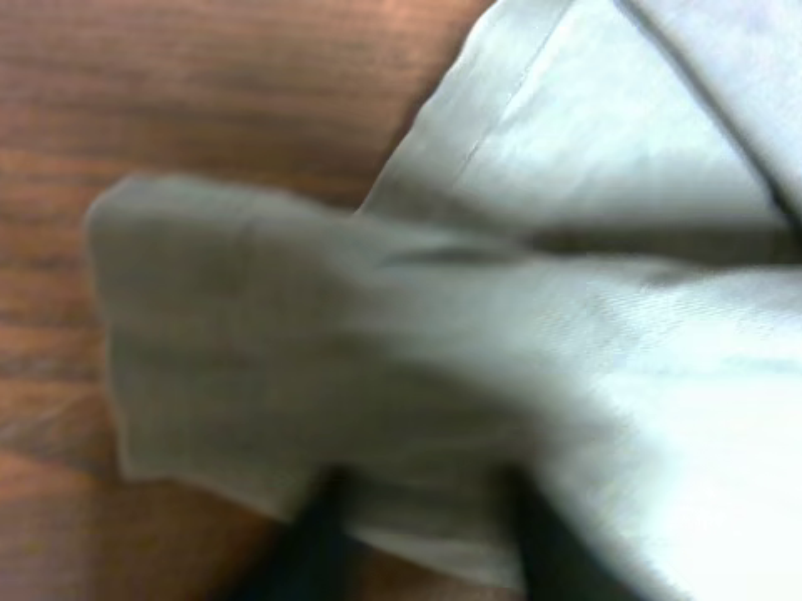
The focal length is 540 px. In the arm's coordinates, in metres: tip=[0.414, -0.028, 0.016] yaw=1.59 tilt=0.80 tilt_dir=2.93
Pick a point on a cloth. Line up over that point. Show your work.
Cloth: pixel (565, 314)
Where the gripper would land: (409, 491)
Offset right in the picture ≈ 0.028 m
Offset up in the picture ≈ 0.033 m
Picture right, in the arm's axes = (cos(yaw), sin(yaw)) = (cos(1.59), sin(1.59)) = (-0.019, 1.000)
Picture up, in the arm's axes = (-sin(yaw), cos(yaw)) = (-1.000, -0.019)
Move = offset right · picture right + offset up · picture up = 0.028 · (-0.019, 1.000) + 0.033 · (-1.000, -0.019) = (-0.034, 0.027) m
New position = tip + move = (0.414, -0.028) + (-0.034, 0.027) = (0.380, -0.001) m
Length of the move = √((-0.034)² + 0.027²) = 0.043 m
Lined up to begin with (within 0.02 m)? 0.043 ≥ 0.02, so no
